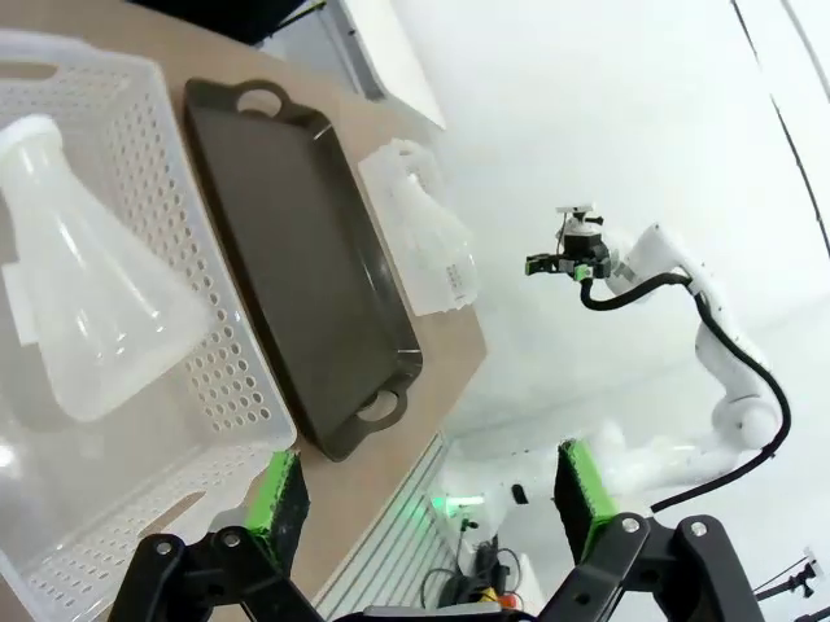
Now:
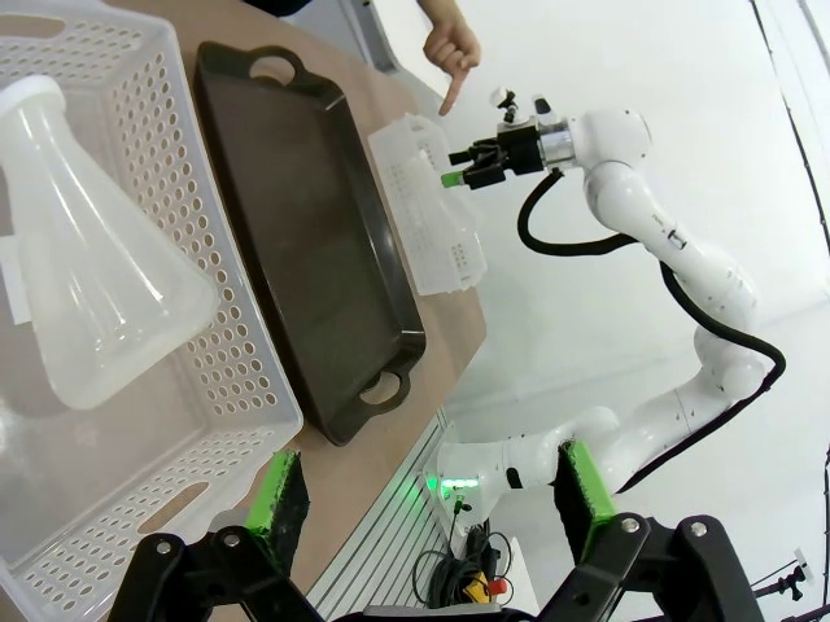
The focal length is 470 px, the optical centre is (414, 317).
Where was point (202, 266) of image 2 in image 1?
[196, 288]
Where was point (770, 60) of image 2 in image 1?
[756, 60]
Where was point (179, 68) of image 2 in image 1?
[166, 105]
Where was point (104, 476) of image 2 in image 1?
[107, 488]
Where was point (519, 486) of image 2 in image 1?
[525, 501]
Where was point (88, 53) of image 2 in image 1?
[81, 94]
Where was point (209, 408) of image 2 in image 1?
[207, 425]
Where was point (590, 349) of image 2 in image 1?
[593, 362]
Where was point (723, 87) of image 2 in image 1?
[708, 92]
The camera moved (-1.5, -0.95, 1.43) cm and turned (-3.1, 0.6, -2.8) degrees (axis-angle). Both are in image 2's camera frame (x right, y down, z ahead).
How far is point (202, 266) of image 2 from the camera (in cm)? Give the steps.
Same point in image 1: (196, 288)
Lens distortion: too large to triangulate
Depth by eye ≈ 27.6 cm
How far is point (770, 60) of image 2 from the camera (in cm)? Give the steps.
Same point in image 1: (756, 60)
Lens distortion: too large to triangulate
Depth by eye ≈ 116.7 cm
